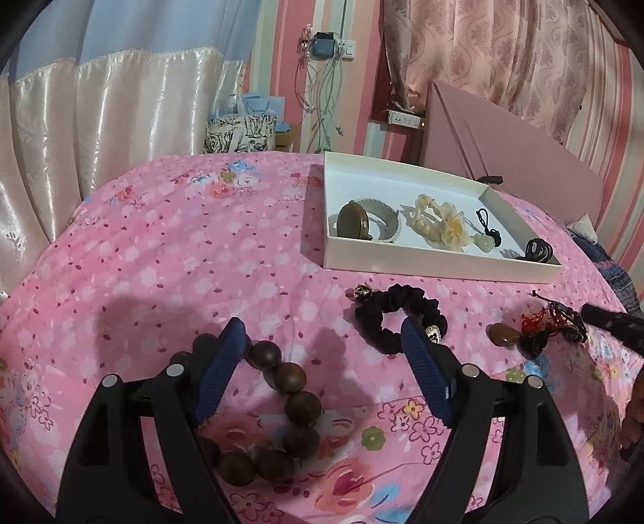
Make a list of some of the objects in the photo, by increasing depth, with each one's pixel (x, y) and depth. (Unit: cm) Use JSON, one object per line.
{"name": "brown wooden bead bracelet", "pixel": [300, 441], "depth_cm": 9.8}
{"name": "brown stone pendant", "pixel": [501, 335], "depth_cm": 16.4}
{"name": "black scrunchie", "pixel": [369, 315], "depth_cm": 16.6}
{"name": "white box", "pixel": [347, 177], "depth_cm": 37.7}
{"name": "white power strip", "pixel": [394, 117], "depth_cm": 91.2}

